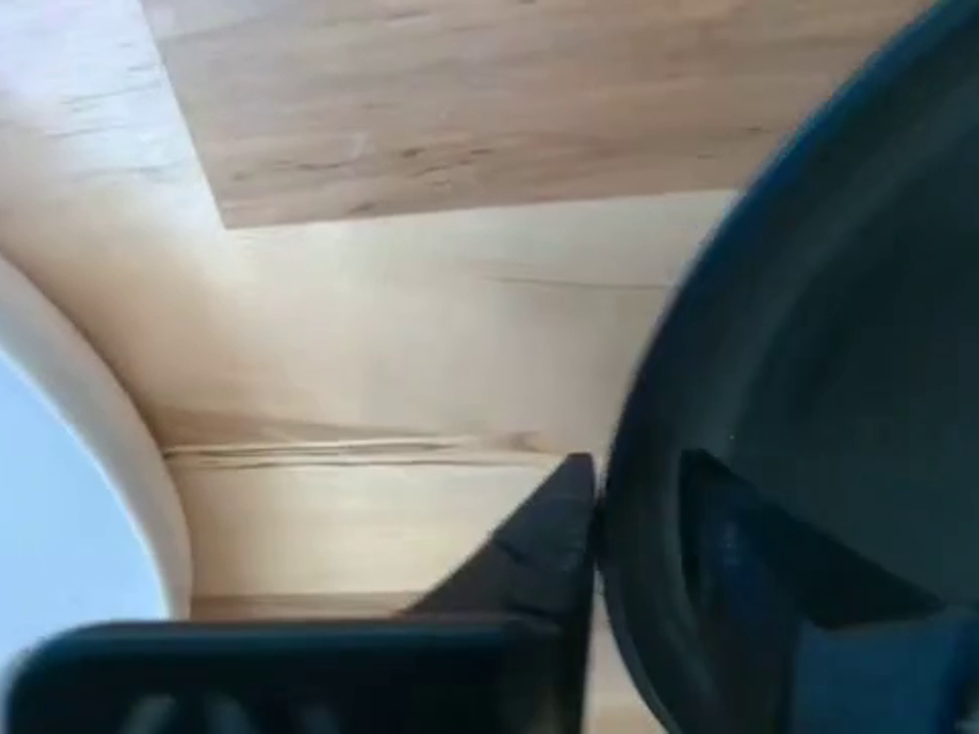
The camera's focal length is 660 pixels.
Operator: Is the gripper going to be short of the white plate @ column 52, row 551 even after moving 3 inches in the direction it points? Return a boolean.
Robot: False
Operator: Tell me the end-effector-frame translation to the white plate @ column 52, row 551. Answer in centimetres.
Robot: 13.3 to the left, 3.7 down and 3.2 forward
